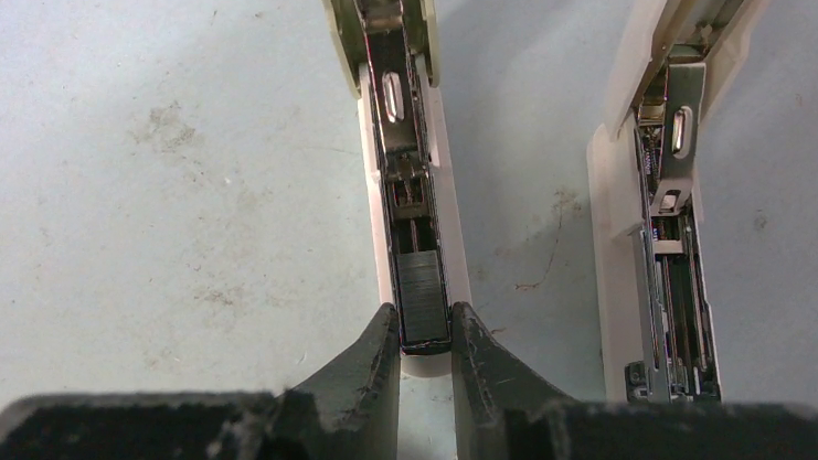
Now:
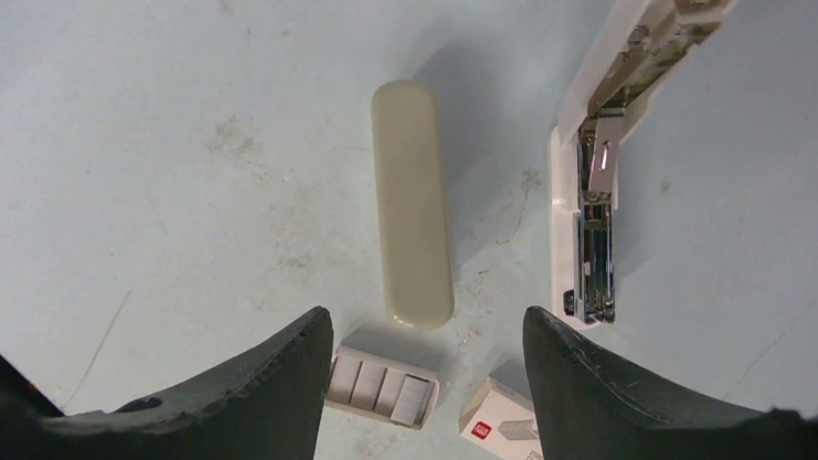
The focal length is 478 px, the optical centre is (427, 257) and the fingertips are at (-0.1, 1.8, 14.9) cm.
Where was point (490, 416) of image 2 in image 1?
out of view
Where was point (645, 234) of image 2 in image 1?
[741, 292]
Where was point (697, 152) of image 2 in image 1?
[799, 180]
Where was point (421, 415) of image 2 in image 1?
out of view
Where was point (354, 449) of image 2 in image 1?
out of view
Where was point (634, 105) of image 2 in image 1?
[715, 53]
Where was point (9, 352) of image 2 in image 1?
out of view
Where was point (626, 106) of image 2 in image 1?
[705, 55]
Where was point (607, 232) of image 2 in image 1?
[691, 259]
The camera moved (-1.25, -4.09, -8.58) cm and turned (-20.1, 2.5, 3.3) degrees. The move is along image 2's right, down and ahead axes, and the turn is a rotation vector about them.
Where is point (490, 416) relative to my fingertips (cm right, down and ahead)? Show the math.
Same point in image 1: out of view, so can't triangulate
Depth ≈ 24.4 cm
Right of the camera = (x − centre x) × depth ÷ focal length = (490 − 427) × 24.4 ÷ 478 = 3.2 cm
Down from the camera = (y − centre y) × depth ÷ focal length = (416 − 257) × 24.4 ÷ 478 = 8.1 cm
Offset = (right, down, depth) − fingertips = (3.2, 8.1, 24.4) − (-0.1, 1.8, 14.9) = (3.3, 6.3, 9.5) cm
Between the fingers? no
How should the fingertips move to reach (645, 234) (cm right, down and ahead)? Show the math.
Same point in image 1: (741, 292)
Lens distortion: small
Without the rotation = (741, 292) rotated by (20.1, -2.5, -3.3) degrees = (721, 104)
Shift in y = 104 − 234 = -130 px
Pixels from centre = 104 − 257 = -153 px
Depth = (focal length × move down − pixels from centre × move ahead) ÷ shift = (478 × (-4.09) − (-153) × (-8.58)) ÷ (-130) = (-1955.02 − 1312.74) ÷ (-130) = -3267.76 ÷ (-130) = 25.1 cm
Right of the camera = (x − centre x) × depth ÷ focal length = (645 − 427) × 25.1 ÷ 478 = 11.4 cm
Down from the camera = (y − centre y) × depth ÷ focal length = (234 − 257) × 25.1 ÷ 478 = -1.2 cm
Offset = (right, down, depth) − fingertips = (11.4, -1.2, 25.1) − (-0.1, 1.8, 14.9) = (11.5, -3.0, 10.2) cm
Between the fingers? no
